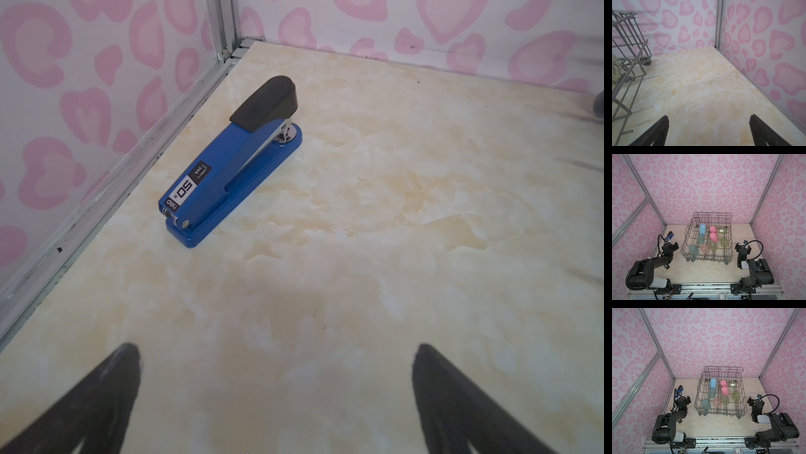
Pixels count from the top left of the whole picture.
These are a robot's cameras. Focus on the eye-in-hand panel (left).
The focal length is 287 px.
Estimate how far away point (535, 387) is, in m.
0.16
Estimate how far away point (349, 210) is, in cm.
23.5
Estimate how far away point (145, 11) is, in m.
0.32
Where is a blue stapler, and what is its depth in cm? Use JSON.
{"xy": [228, 167], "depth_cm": 21.6}
